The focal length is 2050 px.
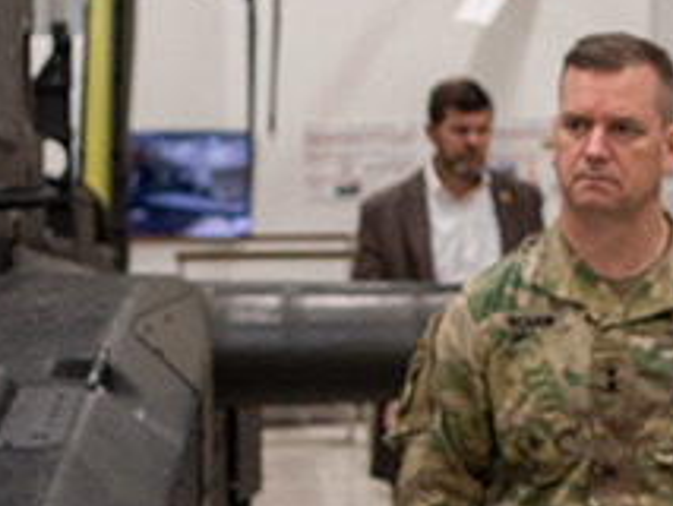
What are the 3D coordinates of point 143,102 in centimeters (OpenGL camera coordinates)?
(-137, 108, -1500)

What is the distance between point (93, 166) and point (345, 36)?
24.0 feet

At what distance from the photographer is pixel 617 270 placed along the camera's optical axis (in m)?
3.15

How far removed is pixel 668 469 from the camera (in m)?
3.08

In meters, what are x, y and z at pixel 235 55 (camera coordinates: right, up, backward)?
(-0.69, 1.36, -14.31)

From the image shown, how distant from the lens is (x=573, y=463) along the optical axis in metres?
3.08

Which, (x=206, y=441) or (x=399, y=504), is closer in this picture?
(x=399, y=504)

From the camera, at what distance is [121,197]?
23.8 ft

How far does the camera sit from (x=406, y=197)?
22.5ft

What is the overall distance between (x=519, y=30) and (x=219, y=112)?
2.22 meters

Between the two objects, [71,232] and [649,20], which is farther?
[649,20]

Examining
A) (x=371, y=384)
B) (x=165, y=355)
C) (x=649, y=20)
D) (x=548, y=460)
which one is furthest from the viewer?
(x=649, y=20)

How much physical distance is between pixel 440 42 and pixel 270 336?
30.2 feet

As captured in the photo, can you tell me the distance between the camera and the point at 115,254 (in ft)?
23.1

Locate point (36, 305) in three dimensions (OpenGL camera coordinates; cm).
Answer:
(-53, -9, -374)

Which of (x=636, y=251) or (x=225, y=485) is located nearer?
(x=636, y=251)

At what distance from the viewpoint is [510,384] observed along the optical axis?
3.12 m

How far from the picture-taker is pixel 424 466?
3.13 metres

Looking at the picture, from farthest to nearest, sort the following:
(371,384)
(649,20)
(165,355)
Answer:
(649,20)
(371,384)
(165,355)

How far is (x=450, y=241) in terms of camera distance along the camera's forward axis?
6.97 m

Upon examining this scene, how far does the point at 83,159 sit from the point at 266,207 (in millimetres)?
7214

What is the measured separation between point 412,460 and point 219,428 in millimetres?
2611

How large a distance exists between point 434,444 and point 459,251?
150 inches
